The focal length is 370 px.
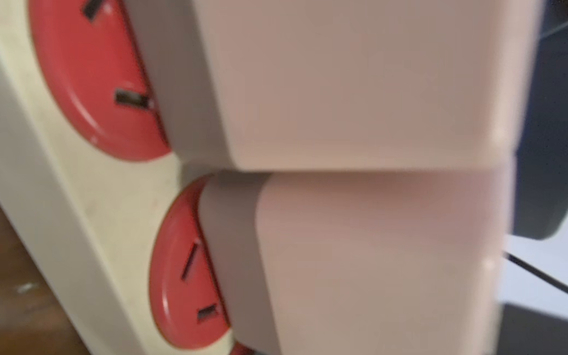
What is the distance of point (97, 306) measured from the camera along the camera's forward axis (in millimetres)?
70

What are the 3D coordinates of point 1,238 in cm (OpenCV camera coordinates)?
(-5.8, 1.2, 6.4)

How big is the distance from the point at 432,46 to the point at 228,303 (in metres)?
0.062

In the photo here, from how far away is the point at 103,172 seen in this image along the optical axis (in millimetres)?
59

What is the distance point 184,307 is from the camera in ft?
0.252

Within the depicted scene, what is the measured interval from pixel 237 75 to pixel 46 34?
27mm

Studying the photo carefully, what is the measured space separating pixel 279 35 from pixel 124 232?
0.042 meters

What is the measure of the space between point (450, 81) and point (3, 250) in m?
0.081

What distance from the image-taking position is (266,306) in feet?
0.261

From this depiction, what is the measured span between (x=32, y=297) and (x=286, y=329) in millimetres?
58

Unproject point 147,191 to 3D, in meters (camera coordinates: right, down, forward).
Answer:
(-0.026, 0.003, 0.067)

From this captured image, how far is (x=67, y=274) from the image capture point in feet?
0.221

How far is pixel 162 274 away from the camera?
72 millimetres

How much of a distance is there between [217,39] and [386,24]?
0.020m

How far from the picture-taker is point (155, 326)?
7.3 cm

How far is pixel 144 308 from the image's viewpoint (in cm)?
7.0

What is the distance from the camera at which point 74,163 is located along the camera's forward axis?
54mm

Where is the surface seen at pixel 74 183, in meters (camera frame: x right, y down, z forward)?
(-0.035, 0.001, 0.055)
